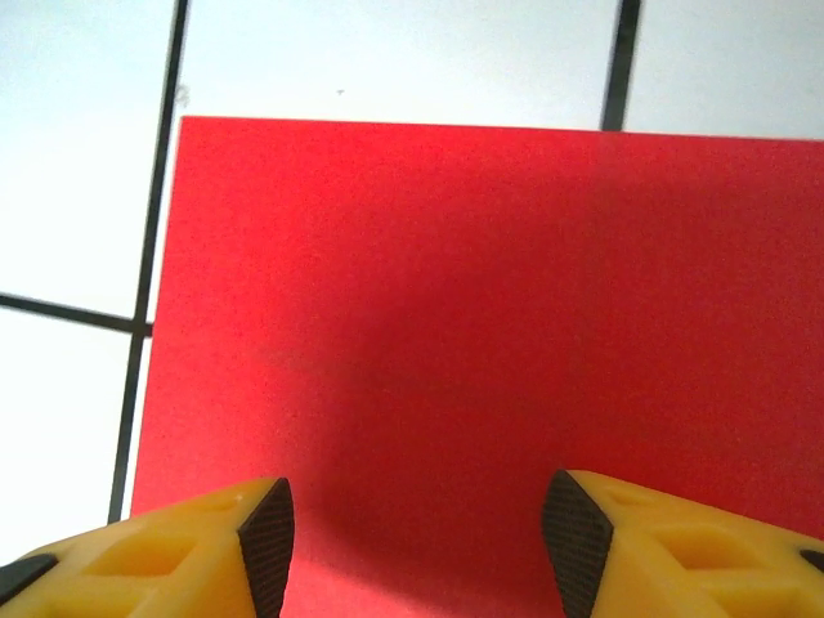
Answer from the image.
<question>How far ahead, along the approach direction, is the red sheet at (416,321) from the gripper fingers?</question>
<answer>2 cm</answer>
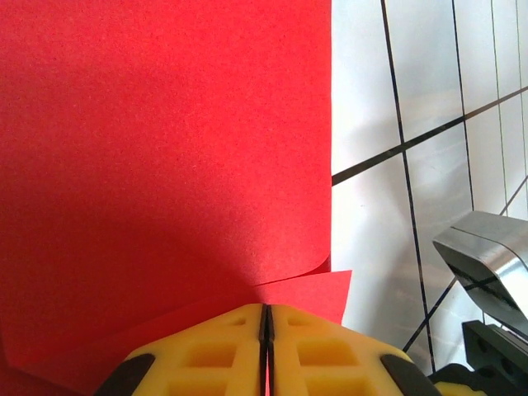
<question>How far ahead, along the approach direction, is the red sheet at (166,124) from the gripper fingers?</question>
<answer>1 cm</answer>
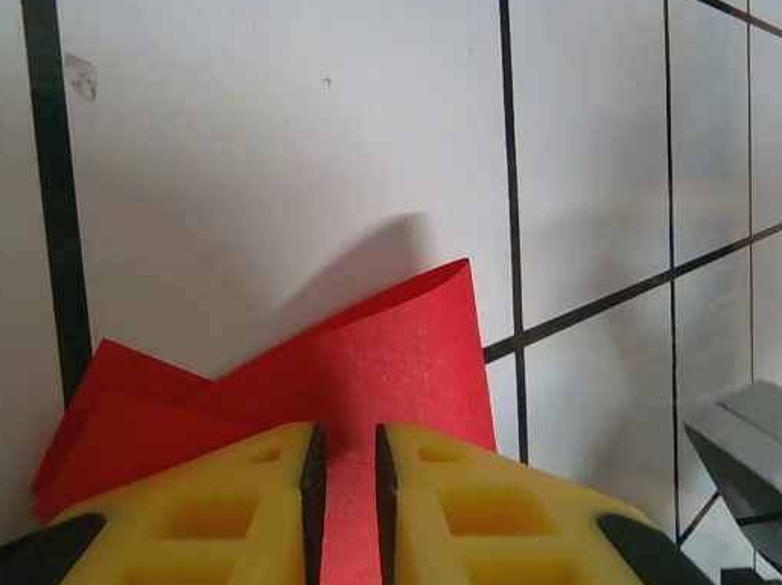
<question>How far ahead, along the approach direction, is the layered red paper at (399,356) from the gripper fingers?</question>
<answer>2 cm</answer>
